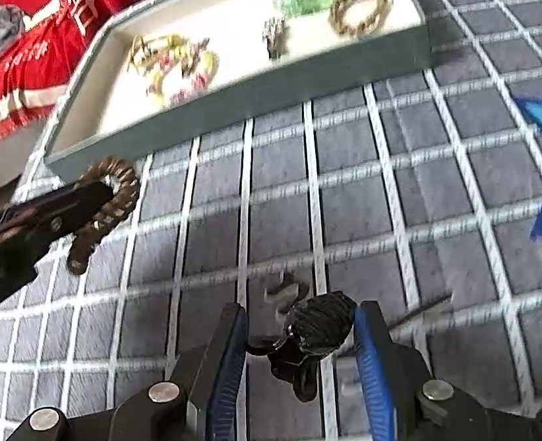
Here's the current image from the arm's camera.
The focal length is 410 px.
Looking at the spot at (415, 407) and the spot at (503, 72), the camera sits closer to the spot at (415, 407).
The spot at (343, 402) is at a depth of 150 millimetres.
The spot at (491, 324) lies at roughly 142 millimetres from the camera.
Of the spot at (45, 429) and the spot at (293, 55), the one sitting further away is the spot at (293, 55).
The real-world distance between the spot at (45, 429) and the spot at (293, 55) is approximately 275 millimetres.
The camera is separated from the spot at (84, 393) by 199 millimetres.
